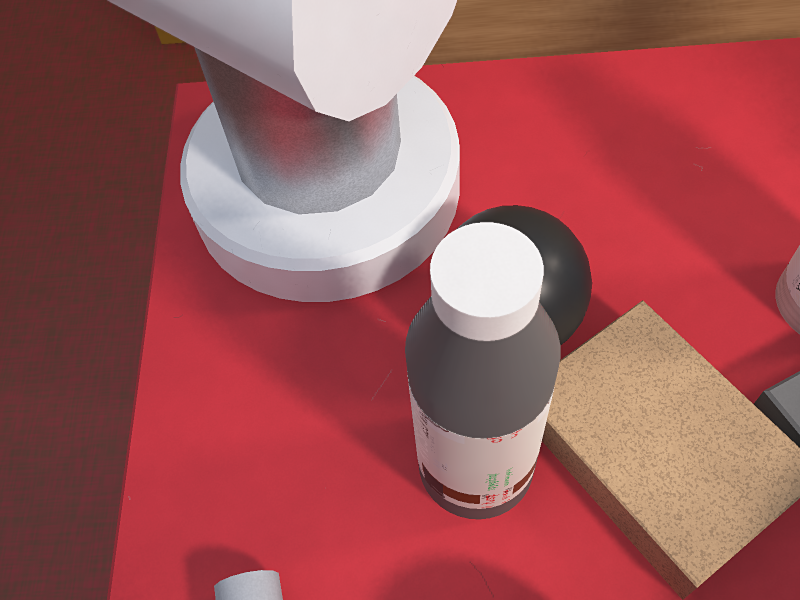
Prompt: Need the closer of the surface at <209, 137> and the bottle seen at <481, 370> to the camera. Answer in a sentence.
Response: That's the bottle seen at <481, 370>.

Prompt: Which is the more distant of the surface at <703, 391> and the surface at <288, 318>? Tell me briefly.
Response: the surface at <288, 318>

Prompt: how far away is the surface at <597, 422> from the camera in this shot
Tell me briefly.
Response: Estimated at 33.1 cm.

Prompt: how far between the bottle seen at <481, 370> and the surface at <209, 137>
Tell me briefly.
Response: Somewhere around 22.9 cm.

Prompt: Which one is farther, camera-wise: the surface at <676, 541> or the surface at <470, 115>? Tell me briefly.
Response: Farther: the surface at <470, 115>

